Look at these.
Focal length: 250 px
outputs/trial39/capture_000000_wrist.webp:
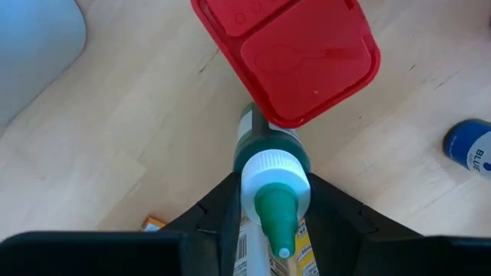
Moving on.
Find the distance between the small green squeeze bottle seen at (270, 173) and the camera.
It's roughly 85 millimetres from the lens.
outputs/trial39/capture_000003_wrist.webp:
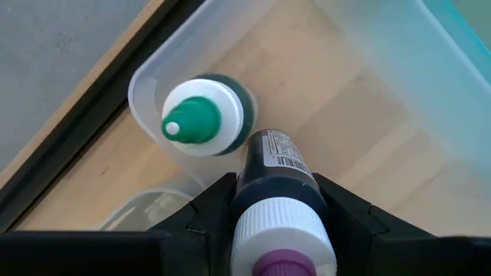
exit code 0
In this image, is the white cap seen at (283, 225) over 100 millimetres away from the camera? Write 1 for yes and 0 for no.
0
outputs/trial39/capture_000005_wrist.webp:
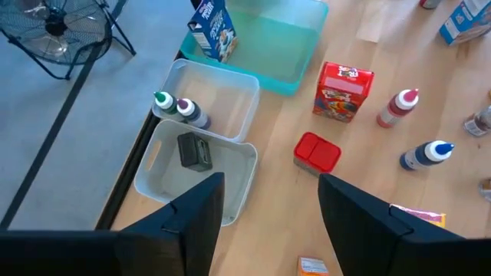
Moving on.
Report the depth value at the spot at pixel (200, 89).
Estimated at 540 millimetres.
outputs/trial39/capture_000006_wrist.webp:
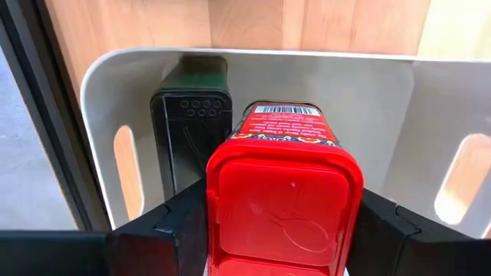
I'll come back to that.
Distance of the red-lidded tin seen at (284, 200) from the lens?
Approximately 74 millimetres.
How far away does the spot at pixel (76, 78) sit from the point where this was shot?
About 159 millimetres.
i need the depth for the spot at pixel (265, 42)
I'd estimate 156 millimetres.
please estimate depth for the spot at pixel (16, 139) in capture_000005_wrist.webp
The spot at pixel (16, 139) in capture_000005_wrist.webp sits about 1670 millimetres away.
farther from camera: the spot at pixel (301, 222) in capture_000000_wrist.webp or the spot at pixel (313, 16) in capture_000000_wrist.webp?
It would be the spot at pixel (301, 222) in capture_000000_wrist.webp.
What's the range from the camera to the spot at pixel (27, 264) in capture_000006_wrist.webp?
About 37 millimetres from the camera.
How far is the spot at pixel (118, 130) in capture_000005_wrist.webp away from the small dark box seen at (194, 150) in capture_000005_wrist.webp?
Close to 1334 millimetres.
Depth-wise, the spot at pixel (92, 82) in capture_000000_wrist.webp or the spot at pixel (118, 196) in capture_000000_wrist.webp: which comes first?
That's the spot at pixel (92, 82) in capture_000000_wrist.webp.
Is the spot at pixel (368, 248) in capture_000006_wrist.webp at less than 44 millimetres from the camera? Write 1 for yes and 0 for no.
0
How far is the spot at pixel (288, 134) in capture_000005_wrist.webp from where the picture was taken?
Depth: 486 millimetres.
